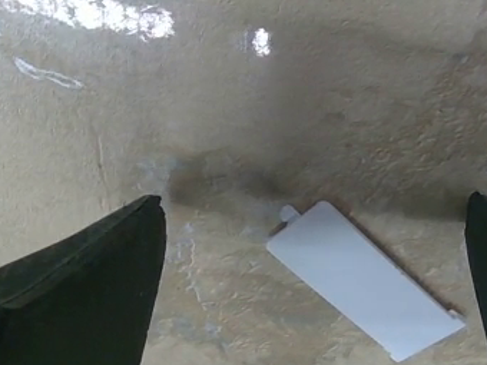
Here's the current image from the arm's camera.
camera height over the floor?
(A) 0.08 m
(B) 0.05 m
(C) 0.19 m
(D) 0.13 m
(D)

